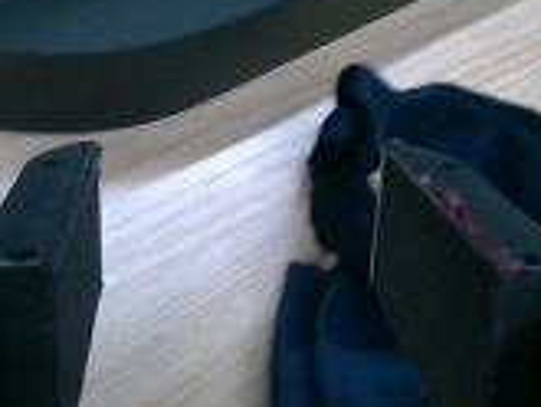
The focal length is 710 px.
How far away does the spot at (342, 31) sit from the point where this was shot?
It's roughly 19.7cm from the lens.
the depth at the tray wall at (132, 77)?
Close to 15.3cm.
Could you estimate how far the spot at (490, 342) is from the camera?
7.7cm, roughly.
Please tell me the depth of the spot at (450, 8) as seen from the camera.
Approximately 21.7cm.
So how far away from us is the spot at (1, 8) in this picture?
17.8cm from the camera.
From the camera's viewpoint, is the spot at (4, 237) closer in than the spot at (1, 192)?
Yes.
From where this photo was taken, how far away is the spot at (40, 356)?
Maybe 7.3cm.
